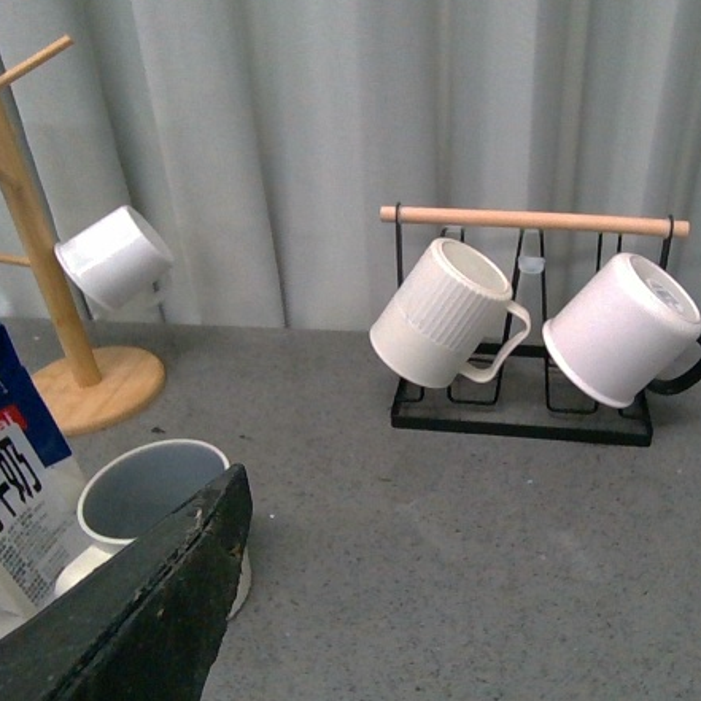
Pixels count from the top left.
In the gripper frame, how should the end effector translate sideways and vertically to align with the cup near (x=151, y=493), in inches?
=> Left by 7.5 inches, down by 8.2 inches.
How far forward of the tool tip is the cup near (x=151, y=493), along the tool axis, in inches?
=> Around 8.4 inches.
